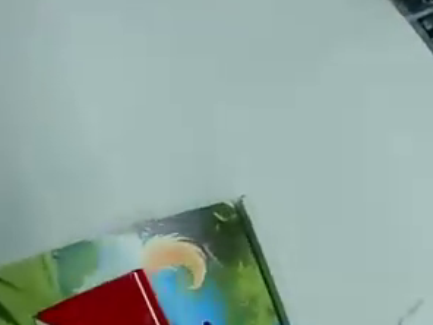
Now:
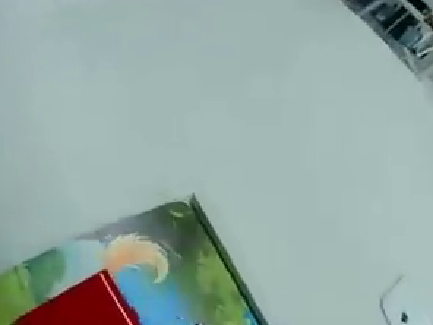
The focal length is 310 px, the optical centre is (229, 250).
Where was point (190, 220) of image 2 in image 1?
[234, 225]
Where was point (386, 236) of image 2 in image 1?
[414, 260]
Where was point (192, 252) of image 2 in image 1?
[231, 260]
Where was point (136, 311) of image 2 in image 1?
[167, 316]
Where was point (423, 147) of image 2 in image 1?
out of view
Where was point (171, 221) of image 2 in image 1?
[215, 224]
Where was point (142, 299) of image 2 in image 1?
[175, 304]
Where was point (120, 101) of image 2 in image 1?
[169, 84]
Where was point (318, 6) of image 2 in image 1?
[372, 9]
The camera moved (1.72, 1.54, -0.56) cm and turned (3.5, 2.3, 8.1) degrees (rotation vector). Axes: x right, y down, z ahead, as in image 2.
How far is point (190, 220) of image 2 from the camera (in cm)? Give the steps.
Match in image 1: (234, 225)
Lens distortion: small
Without the rotation = (234, 225) rotated by (-3.5, -2.3, -8.1) degrees = (219, 244)
Shift in x = 219 - 190 = 29 px
Pixels from centre = 219 - 229 = -10 px
Depth = (focal length * move right - pixels from centre * move ahead) / shift = (310 * 1.72 - (-10) * (-0.56)) / 29 = (533.2 - 5.6) / 29 = 527.6 / 29 = 18.2 cm
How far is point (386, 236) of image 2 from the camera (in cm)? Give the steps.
Match in image 1: (414, 260)
Lens distortion: too large to triangulate
Depth ~ 29.2 cm
